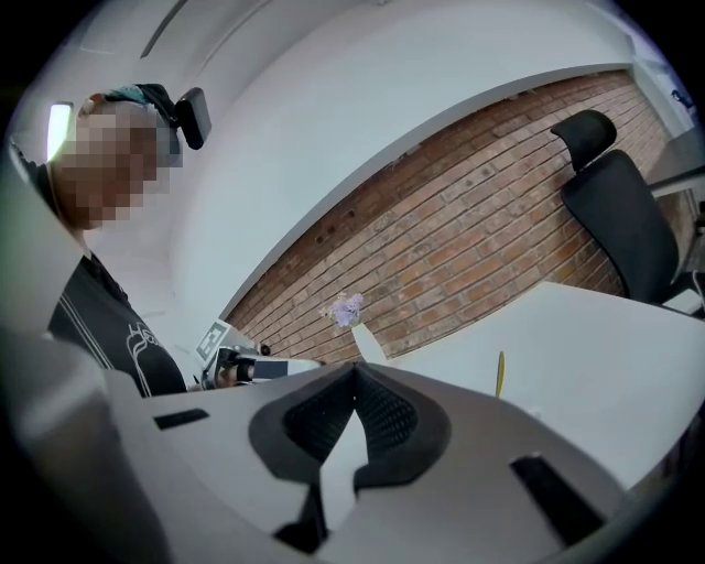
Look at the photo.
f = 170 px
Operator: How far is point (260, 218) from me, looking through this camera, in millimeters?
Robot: 736 millimeters
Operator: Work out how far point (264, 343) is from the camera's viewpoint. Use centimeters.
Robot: 105.3 centimeters
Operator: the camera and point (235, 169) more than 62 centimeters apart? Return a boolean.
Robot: True
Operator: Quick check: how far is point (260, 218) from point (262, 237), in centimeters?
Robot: 9.9 centimeters
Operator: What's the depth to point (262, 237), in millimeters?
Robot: 741 millimeters
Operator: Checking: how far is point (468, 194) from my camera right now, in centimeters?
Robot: 50.7 centimeters
